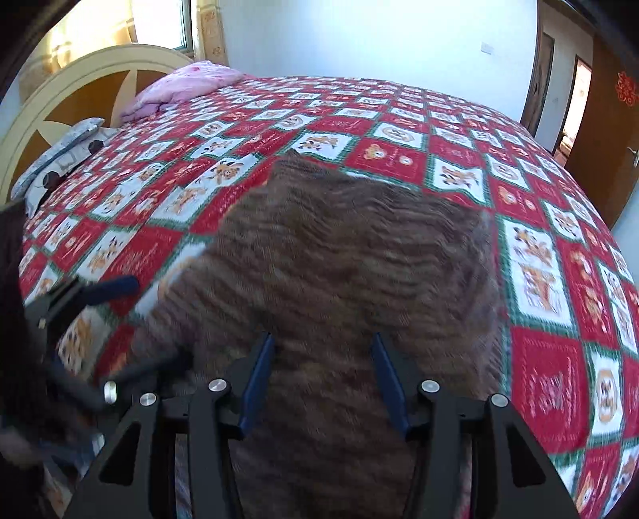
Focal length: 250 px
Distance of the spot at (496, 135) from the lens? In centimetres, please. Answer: 41.5 centimeters.
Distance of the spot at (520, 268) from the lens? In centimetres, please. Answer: 16.7 centimeters.
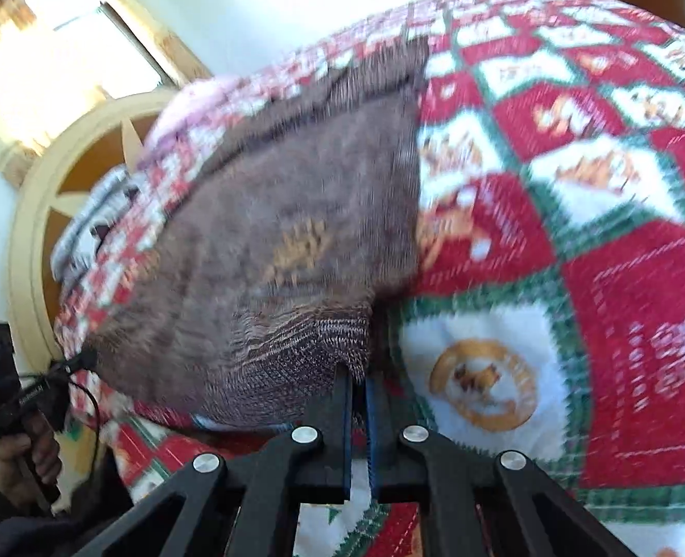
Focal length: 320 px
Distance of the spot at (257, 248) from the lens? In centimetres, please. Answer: 24.7 centimeters.
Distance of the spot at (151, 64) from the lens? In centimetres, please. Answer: 147.8 centimeters.
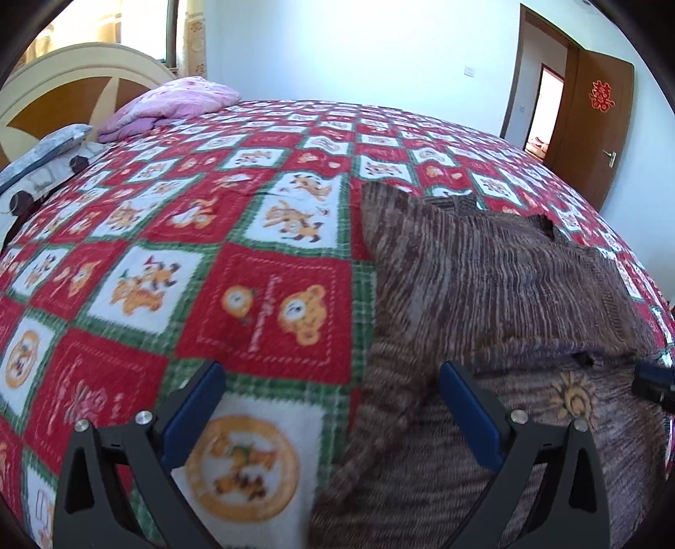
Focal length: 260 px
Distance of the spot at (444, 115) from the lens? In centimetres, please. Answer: 163.6 centimeters.
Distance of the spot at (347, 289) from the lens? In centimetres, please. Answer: 16.3 centimeters.
